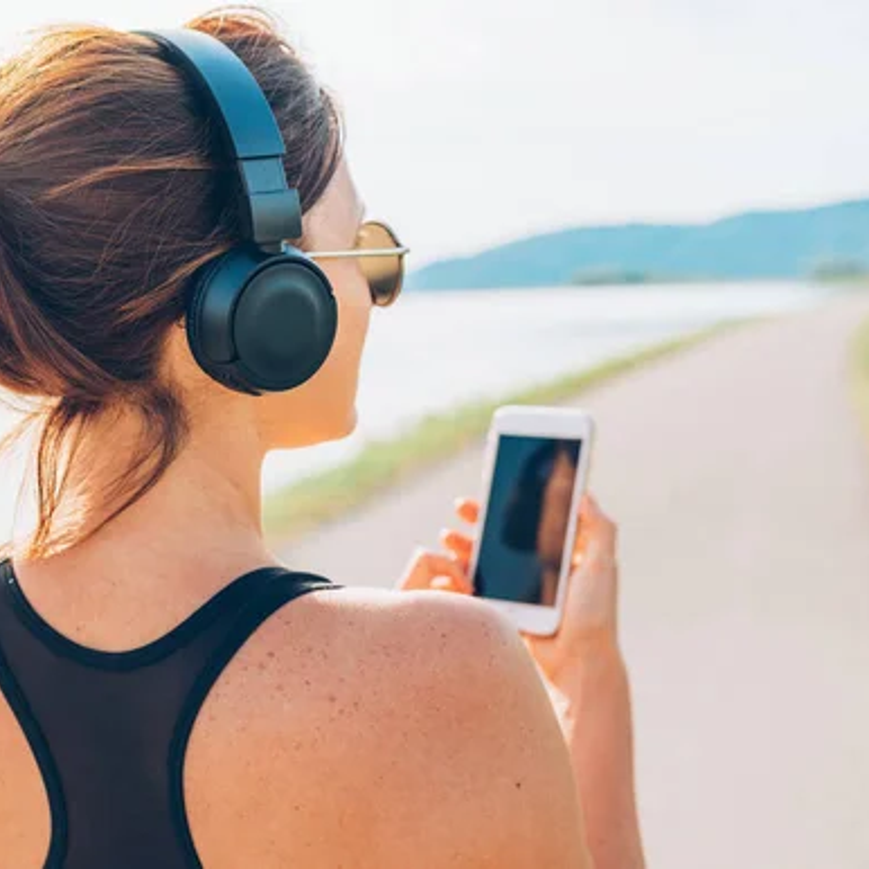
The longest side of the smartphone at 530,512 is approximately 143 millimeters.
Side to side, the width of the headphone headband at 239,129 is about 26 millimeters.
The true width of the headphone ear cup at 260,320 is 71 millimeters.
Width-wise, the smartphone at 530,512 comes in at 62 millimeters.
